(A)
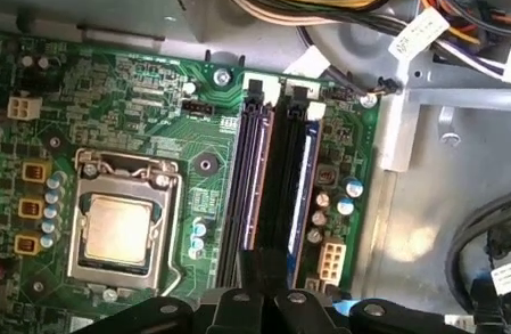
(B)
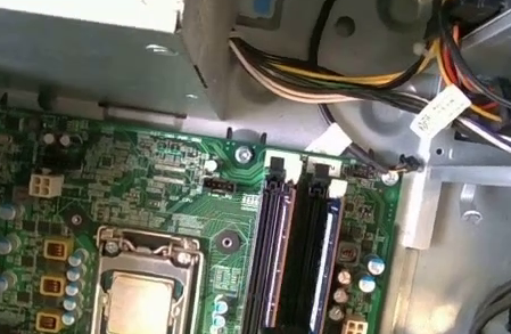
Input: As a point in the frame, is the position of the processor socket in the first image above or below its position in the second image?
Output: above
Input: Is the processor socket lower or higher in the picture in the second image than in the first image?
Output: lower
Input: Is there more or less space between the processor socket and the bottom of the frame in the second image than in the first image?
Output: less
